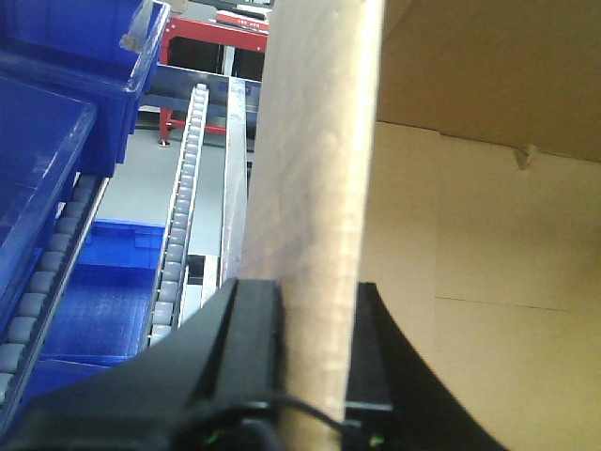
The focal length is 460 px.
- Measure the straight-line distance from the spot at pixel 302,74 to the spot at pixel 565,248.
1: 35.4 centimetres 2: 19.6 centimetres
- 1
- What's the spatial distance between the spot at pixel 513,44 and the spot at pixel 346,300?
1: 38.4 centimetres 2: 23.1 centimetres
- 2
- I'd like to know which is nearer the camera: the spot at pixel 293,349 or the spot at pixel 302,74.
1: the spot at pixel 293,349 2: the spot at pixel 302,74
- 1
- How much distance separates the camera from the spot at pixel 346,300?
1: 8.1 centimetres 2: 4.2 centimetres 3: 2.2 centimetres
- 1
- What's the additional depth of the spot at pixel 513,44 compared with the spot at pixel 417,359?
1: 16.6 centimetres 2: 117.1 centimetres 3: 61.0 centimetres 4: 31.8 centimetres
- 1
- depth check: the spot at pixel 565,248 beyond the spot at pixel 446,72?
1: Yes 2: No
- 1
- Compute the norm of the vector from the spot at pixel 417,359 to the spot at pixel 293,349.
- 2.4 centimetres
